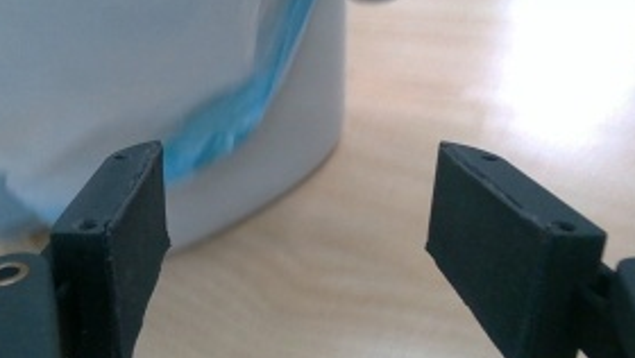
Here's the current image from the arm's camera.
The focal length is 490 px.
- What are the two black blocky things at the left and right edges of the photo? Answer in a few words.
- The gripper's fingers
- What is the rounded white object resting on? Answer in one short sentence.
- The rounded white object is on a light wood-grained surface.
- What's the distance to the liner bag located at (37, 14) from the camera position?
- 12.4 cm
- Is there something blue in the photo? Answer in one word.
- Yes
